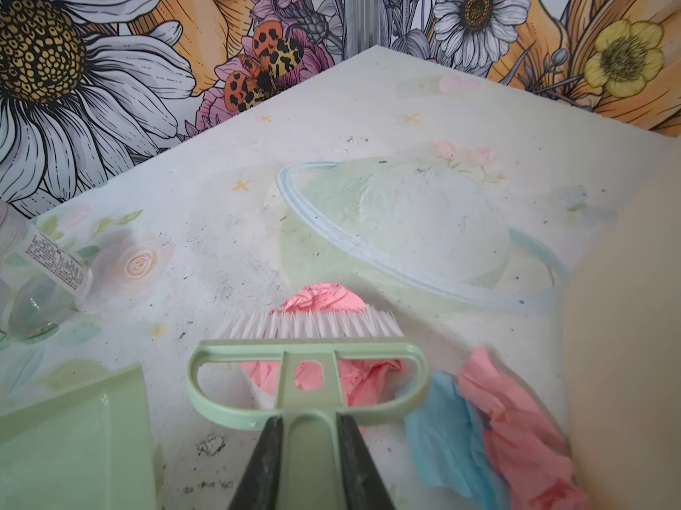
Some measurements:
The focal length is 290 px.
Which is more close to camera, the spot at x=18, y=231 or the spot at x=256, y=135?
A: the spot at x=18, y=231 B: the spot at x=256, y=135
A: the spot at x=18, y=231
Need to know the nearer one: the spot at x=27, y=171 or the spot at x=453, y=36.
A: the spot at x=453, y=36 B: the spot at x=27, y=171
B: the spot at x=27, y=171
camera to the spot at x=404, y=149 distance pls
A: 50.7 cm B: 33.3 cm C: 21.9 cm
B: 33.3 cm
Depth estimate for the spot at x=457, y=108, please.
A: 66.9 cm B: 37.2 cm C: 11.5 cm D: 20.6 cm
B: 37.2 cm
What depth does the camera see the spot at x=164, y=140 at?
A: 198.6 cm B: 117.8 cm C: 69.9 cm D: 41.5 cm
D: 41.5 cm
Please give distance of the spot at x=256, y=135 from the spot at x=453, y=36.
A: 104.2 cm B: 56.0 cm C: 30.1 cm D: 193.8 cm
C: 30.1 cm
The spot at x=457, y=108 from the spot at x=18, y=231, distance?
A: 11.4 cm B: 22.7 cm C: 5.8 cm D: 45.2 cm
D: 45.2 cm
In three-dimensional space, how far apart are the spot at x=404, y=149 and the spot at x=27, y=171?
A: 46.9 cm B: 31.8 cm C: 69.2 cm D: 102.2 cm
A: 46.9 cm
